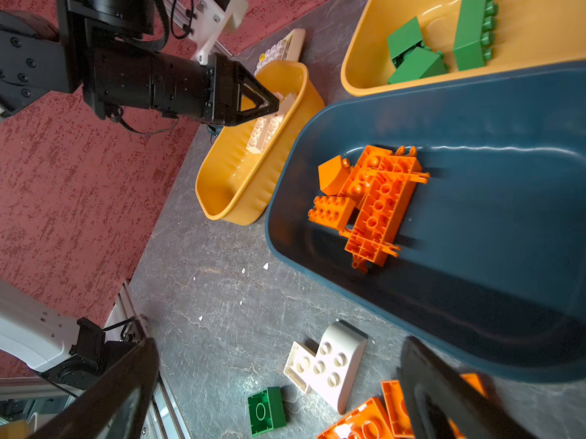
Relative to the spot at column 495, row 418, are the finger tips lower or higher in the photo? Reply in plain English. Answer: The finger tips are higher in the photo.
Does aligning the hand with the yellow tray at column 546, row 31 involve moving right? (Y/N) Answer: Y
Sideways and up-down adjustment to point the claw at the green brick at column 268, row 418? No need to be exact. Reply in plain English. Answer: The in-plane displacement between the gripper axis and the green brick at column 268, row 418 amounts to 8 millimetres to the left and 195 millimetres down.
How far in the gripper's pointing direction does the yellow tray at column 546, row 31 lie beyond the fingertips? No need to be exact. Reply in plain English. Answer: Looking down the gripper's axis, the fingertips are behind the yellow tray at column 546, row 31 by 183 millimetres.
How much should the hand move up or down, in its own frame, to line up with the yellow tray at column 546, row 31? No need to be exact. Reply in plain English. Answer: In the gripper's frame, the yellow tray at column 546, row 31 sits relative to its pointing line, up or down, at 124 millimetres up.
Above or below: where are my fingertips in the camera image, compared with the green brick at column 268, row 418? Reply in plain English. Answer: The fingertips appear above the green brick at column 268, row 418 in the camera image.
